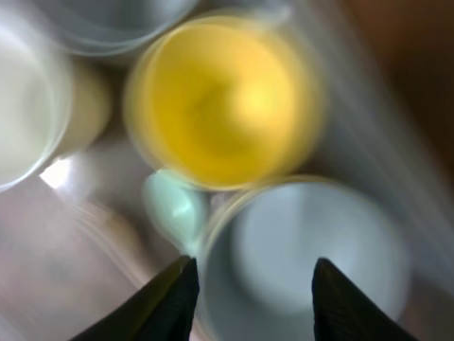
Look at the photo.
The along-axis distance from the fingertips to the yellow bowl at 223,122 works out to 7.0 centimetres.
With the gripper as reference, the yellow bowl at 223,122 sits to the left.
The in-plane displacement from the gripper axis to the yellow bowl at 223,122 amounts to 1.4 centimetres to the left and 3.1 centimetres up.
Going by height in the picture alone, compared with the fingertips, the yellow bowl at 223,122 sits higher.
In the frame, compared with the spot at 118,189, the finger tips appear lower.
